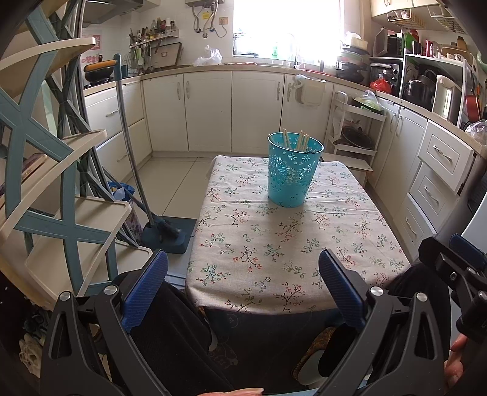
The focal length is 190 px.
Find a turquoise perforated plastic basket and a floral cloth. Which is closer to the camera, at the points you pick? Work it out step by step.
Turquoise perforated plastic basket: pixel (291, 169), depth ~ 39.7 cm
Floral cloth: pixel (256, 250), depth ~ 36.0 cm
Compare the depths: 36.0 < 39.7
Answer: floral cloth
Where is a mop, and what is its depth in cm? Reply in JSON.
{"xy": [169, 234], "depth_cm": 82.6}
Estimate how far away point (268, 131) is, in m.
1.378
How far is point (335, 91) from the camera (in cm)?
109.6
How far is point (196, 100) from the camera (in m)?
1.266
